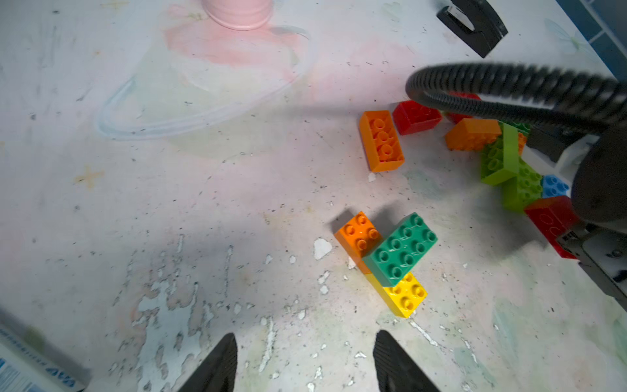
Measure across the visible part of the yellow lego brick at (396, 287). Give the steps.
True size ≈ 3.5 cm
Edges: (382, 298), (413, 275)
Apparent size = sqrt((413 - 382)^2 + (298 - 275)^2) = 39 px
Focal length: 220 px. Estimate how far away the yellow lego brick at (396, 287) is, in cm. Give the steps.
Depth = focal length * true size / apparent size = 220 * 3.5 / 39 = 19.7 cm
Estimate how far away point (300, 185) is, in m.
0.239
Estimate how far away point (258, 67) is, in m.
0.274
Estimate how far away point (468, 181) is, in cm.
27.5
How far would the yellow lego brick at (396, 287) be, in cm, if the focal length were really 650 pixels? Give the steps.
Depth = focal length * true size / apparent size = 650 * 3.5 / 39 = 58.3 cm
